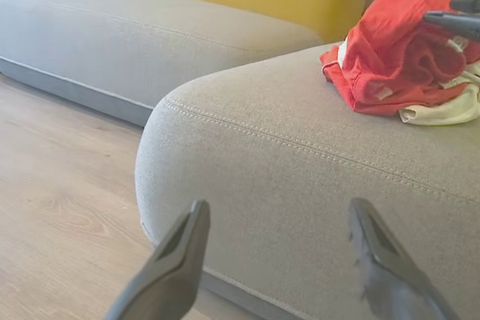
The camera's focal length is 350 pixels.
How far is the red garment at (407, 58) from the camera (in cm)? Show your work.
Actual span ≈ 14.7 cm
Endpoints: (367, 10), (444, 101)
Span in pixels = √((444 − 367)² + (101 − 10)²) = 119 px
Distance from the camera = focal length × actual span / span in pixels = 350 × 14.7 / 119 = 43.2 cm
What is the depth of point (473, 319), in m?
0.359
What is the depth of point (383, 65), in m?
0.424
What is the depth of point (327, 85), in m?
0.502
